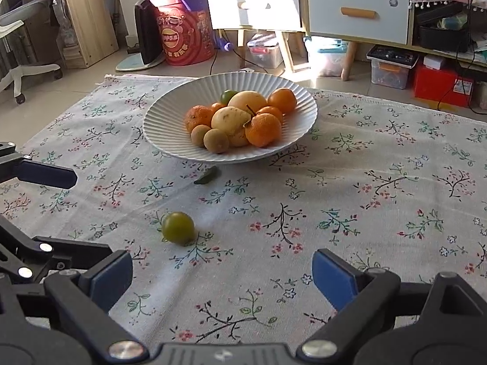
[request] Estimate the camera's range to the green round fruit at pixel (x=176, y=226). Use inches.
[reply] 11.4 inches
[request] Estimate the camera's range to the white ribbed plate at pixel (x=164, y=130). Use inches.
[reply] 15.5 inches
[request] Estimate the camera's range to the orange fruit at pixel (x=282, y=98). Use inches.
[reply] 15.1 inches
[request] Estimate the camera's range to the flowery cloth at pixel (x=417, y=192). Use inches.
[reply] 11.6 inches
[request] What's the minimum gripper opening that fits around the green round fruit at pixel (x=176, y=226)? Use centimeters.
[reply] 3.0 centimeters
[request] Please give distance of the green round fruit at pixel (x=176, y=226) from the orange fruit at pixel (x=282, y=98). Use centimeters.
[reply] 20.2 centimeters
